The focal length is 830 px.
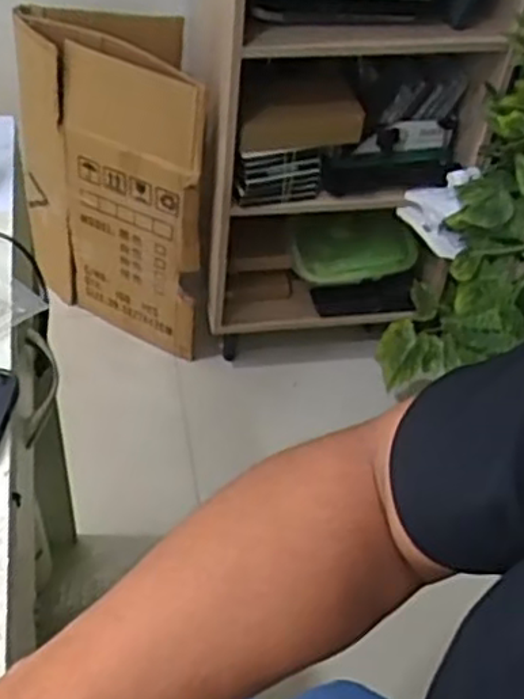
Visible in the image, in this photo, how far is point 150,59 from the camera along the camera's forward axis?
1222 millimetres

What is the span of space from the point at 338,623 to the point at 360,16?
865 millimetres

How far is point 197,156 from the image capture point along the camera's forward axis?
1207mm

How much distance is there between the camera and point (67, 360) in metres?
1.479

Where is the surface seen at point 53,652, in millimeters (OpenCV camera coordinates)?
(-88, 126, 354)

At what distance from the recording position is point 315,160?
3.999 ft

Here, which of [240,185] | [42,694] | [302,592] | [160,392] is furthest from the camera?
[160,392]

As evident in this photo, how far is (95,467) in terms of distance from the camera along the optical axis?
1429mm

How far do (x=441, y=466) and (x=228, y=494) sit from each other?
0.102 m

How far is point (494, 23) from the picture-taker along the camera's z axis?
109.6cm

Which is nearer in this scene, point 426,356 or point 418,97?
point 418,97

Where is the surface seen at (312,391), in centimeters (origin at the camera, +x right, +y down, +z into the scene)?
(9.2, 7.5, 154.1)

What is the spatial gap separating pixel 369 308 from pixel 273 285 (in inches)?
6.82

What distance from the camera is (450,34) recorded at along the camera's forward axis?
108.9 centimetres

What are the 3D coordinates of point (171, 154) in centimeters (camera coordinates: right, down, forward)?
(-13.7, -29.6, 123.6)

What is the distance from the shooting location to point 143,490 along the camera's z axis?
1452 millimetres

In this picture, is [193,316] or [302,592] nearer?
[302,592]

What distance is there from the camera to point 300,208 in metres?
1.261

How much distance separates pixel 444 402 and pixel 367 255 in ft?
3.306

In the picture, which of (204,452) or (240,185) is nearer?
(240,185)

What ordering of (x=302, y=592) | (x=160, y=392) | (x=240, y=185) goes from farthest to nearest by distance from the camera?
(x=160, y=392)
(x=240, y=185)
(x=302, y=592)

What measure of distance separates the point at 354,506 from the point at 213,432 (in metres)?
1.163

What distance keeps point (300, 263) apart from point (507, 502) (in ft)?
3.642
